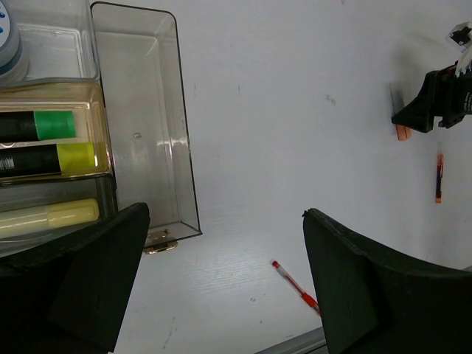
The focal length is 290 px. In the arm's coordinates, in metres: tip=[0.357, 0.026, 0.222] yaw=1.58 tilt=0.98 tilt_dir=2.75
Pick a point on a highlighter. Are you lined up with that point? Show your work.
Highlighter: pixel (22, 221)
Where the gripper would land, going straight down: (140, 192)
Offset right in the image ~ -0.109 m
Offset up in the image ~ -0.023 m
Image right, in the arm's axes = (cos(yaw), sin(yaw)) = (cos(1.58), sin(1.58)) = (-0.009, 1.000)
Image up, in the arm's axes = (-sin(yaw), cos(yaw)) = (-1.000, -0.009)
Move = offset right * image right + offset up * image up = -0.109 * (-0.009, 1.000) + (-0.023) * (-1.000, -0.009) = (0.024, -0.109) m
Target = tip + move = (0.357, 0.026) + (0.024, -0.109) = (0.381, -0.083) m
Distance to move = sqrt(0.024**2 + (-0.109)**2) = 0.112 m
Lined up (within 0.02 m)? 0.112 >= 0.02, so no
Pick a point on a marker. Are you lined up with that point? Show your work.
Marker: pixel (61, 158)
Where the gripper would land, going straight down: (140, 192)
Offset right in the image ~ -0.079 m
Offset up in the image ~ 0.036 m
Image right, in the arm's axes = (cos(yaw), sin(yaw)) = (cos(1.58), sin(1.58)) = (-0.009, 1.000)
Image up, in the arm's axes = (-sin(yaw), cos(yaw)) = (-1.000, -0.009)
Move = offset right * image right + offset up * image up = -0.079 * (-0.009, 1.000) + 0.036 * (-1.000, -0.009) = (-0.035, -0.079) m
Target = tip + move = (0.357, 0.026) + (-0.035, -0.079) = (0.322, -0.053) m
Distance to move = sqrt((-0.035)**2 + (-0.079)**2) = 0.086 m
Lined up (within 0.02 m)? 0.086 >= 0.02, so no
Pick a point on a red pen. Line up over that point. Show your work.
Red pen: pixel (310, 302)
Where the gripper would land, going straight down: (140, 192)
Offset right in the image ~ 0.270 m
Offset up in the image ~ -0.185 m
Image right, in the arm's axes = (cos(yaw), sin(yaw)) = (cos(1.58), sin(1.58)) = (-0.009, 1.000)
Image up, in the arm's axes = (-sin(yaw), cos(yaw)) = (-1.000, -0.009)
Move = offset right * image right + offset up * image up = 0.270 * (-0.009, 1.000) + (-0.185) * (-1.000, -0.009) = (0.183, 0.272) m
Target = tip + move = (0.357, 0.026) + (0.183, 0.272) = (0.540, 0.298) m
Distance to move = sqrt(0.183**2 + 0.272**2) = 0.328 m
Lined up before the move (within 0.02 m)? 0.328 >= 0.02, so no
